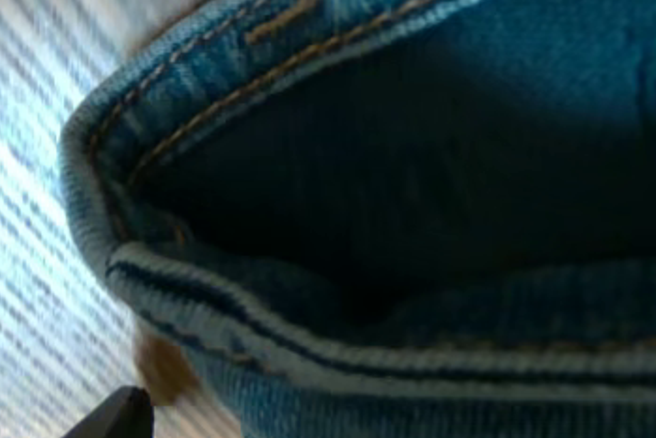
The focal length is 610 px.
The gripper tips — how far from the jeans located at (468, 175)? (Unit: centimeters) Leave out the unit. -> 5.2
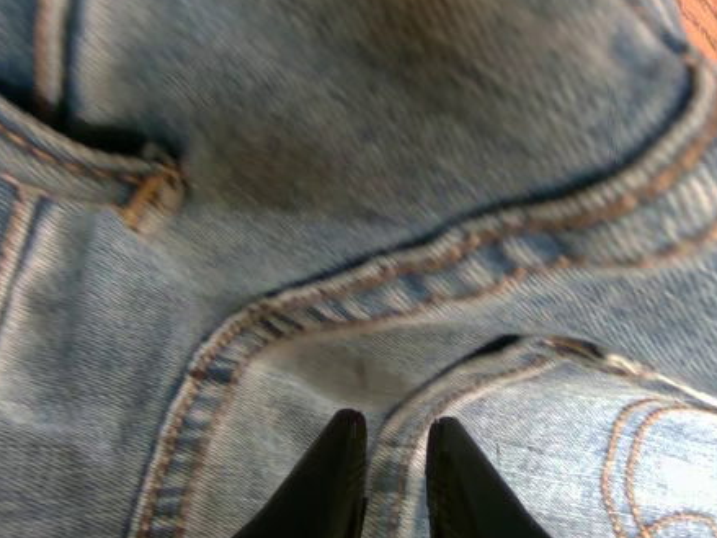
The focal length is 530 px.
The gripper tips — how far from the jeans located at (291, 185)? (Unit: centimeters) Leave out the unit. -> 6.0
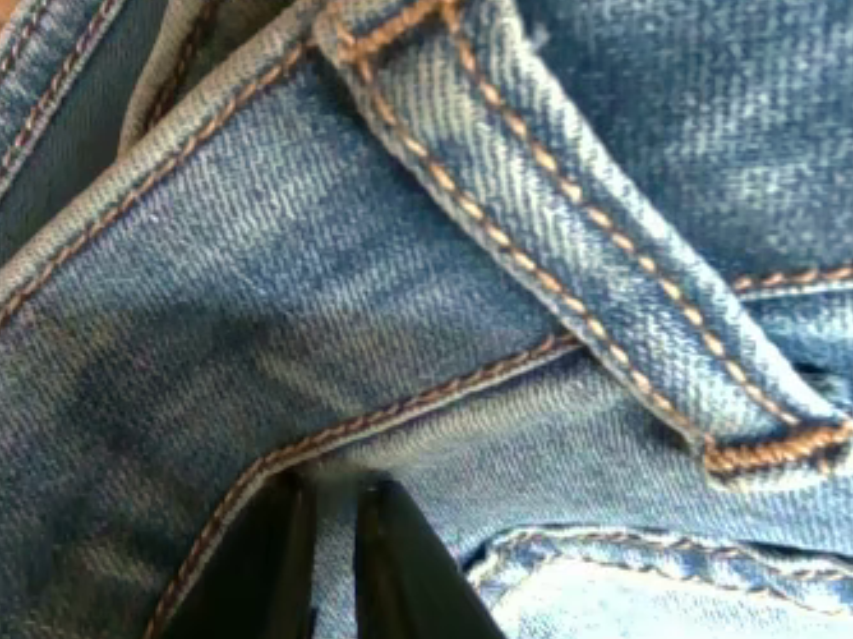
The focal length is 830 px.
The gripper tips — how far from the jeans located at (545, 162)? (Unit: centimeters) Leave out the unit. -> 4.8
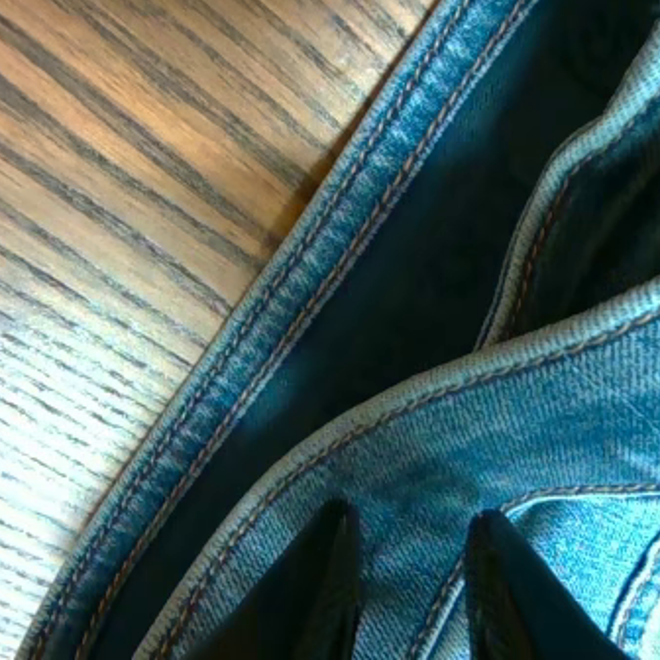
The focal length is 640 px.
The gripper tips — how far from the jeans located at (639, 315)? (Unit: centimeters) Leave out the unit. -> 4.6
